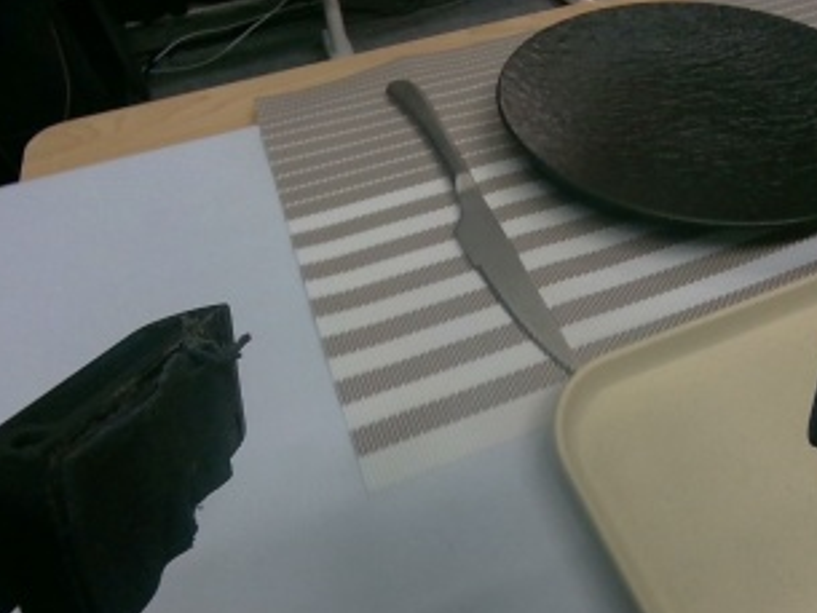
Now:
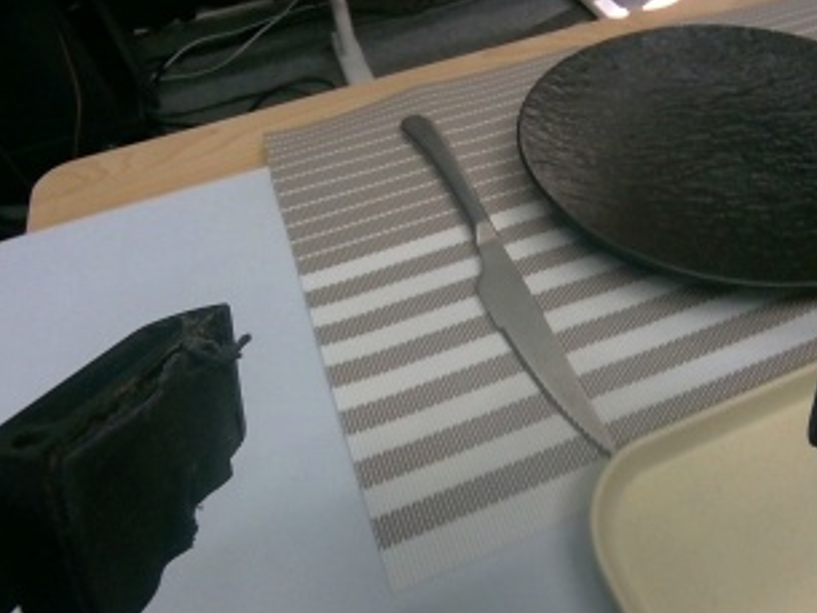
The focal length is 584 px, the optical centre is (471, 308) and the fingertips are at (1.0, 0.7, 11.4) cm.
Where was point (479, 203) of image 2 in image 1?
[460, 158]
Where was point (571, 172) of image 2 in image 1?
[548, 129]
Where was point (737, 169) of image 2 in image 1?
[704, 130]
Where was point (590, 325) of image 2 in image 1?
[563, 264]
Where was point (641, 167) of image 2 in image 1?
[614, 127]
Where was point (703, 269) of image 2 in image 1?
[671, 211]
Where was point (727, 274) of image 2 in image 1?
[693, 215]
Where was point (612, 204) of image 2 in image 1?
[586, 158]
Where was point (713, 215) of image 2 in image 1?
[681, 169]
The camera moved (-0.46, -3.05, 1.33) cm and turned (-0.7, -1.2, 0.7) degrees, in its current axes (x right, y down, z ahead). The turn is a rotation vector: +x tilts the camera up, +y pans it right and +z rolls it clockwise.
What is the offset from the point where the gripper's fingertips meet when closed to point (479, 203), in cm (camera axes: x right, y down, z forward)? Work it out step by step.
In image 1: (460, 158)
Lens distortion: small
With the camera's turn undone = (460, 158) rotated by (0.7, 1.2, -0.7) degrees = (470, 150)
Parallax in y = 150 − 203 = -53 px
Pixels from centre = 150 − 308 = -158 px
Depth = (focal length × move down − pixels from centre × move ahead) / parallax = (584 × (-3.05) − (-158) × 1.33) / (-53) = (-1781.2 − (-210.14)) / (-53) = -1571.06 / (-53) = 29.6 cm
Right of the camera = (x − centre x) × depth / focal length = (479 − 471) × 29.6 / 584 = 0.4 cm
Down from the camera = (y − centre y) × depth / focal length = (203 − 308) × 29.6 / 584 = -5.3 cm
From the fingertips = (right, down, depth) − fingertips = (0.4, -5.3, 29.6) − (1.0, 0.7, 11.4) = (-0.6, -6.0, 18.2) cm
Is that point where the fingertips would close? no
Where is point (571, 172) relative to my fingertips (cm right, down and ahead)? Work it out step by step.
In image 1: (548, 129)
Lens distortion: small
With the camera's turn undone = (548, 129) rotated by (0.7, 1.2, -0.7) degrees = (559, 120)
Parallax in y = 120 − 172 = -52 px
Pixels from centre = 120 − 308 = -188 px
Depth = (focal length × move down − pixels from centre × move ahead) / parallax = (584 × (-3.05) − (-188) × 1.33) / (-52) = (-1781.2 − (-250.04)) / (-52) = -1531.16 / (-52) = 29.4 cm
Right of the camera = (x − centre x) × depth / focal length = (571 − 471) × 29.4 / 584 = 5.0 cm
Down from the camera = (y − centre y) × depth / focal length = (172 − 308) × 29.4 / 584 = -6.8 cm
From the fingertips = (right, down, depth) − fingertips = (5.0, -6.8, 29.4) − (1.0, 0.7, 11.4) = (4.0, -7.5, 18.0) cm
Is that point where the fingertips would close? no
